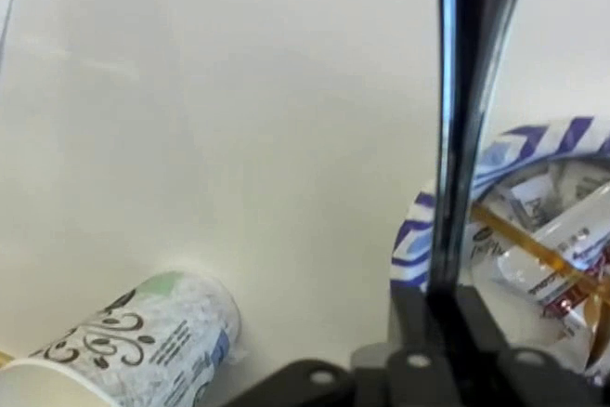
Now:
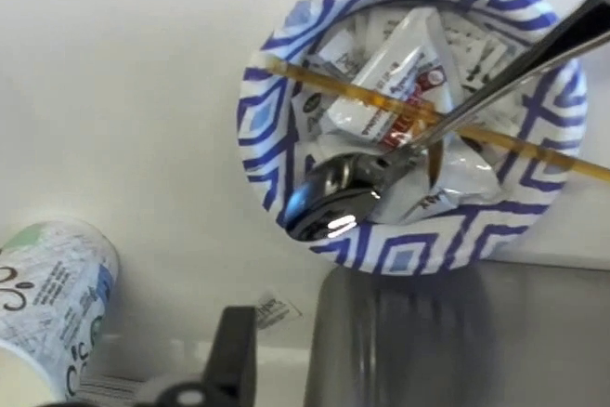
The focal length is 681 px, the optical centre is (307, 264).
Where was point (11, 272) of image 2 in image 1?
[138, 321]
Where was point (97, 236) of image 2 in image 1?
[226, 299]
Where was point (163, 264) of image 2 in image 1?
[281, 342]
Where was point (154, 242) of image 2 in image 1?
[279, 319]
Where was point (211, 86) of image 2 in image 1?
[379, 193]
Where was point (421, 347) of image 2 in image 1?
out of view
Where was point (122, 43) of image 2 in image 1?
[303, 130]
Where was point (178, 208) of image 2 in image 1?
[312, 295]
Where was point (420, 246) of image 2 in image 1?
out of view
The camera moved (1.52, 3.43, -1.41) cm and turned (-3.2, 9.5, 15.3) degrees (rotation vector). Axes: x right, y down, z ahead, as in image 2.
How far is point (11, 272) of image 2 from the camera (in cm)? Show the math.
Match in image 1: (138, 321)
Lens distortion: small
Without the rotation = (138, 321) rotated by (3.2, -9.5, -15.3) degrees = (32, 345)
Shift in y = 345 − 272 = 73 px
Pixels from centre = 345 − 264 = 81 px
Depth = (focal length × move down − pixels from centre × move ahead) ÷ shift = (681 × 3.43 − 81 × (-1.41)) ÷ 73 = (2335.83 − (-114.21)) ÷ 73 = 2450.04 ÷ 73 = 33.6 cm
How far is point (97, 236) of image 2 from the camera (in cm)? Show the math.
Match in image 1: (226, 299)
Lens distortion: small
Without the rotation = (226, 299) rotated by (3.2, -9.5, -15.3) degrees = (117, 298)
Shift in y = 298 − 236 = 62 px
Pixels from centre = 298 − 264 = 34 px
Depth = (focal length × move down − pixels from centre × move ahead) ÷ shift = (681 × 3.43 − 34 × (-1.41)) ÷ 62 = (2335.83 − (-47.94)) ÷ 62 = 2383.77 ÷ 62 = 38.4 cm
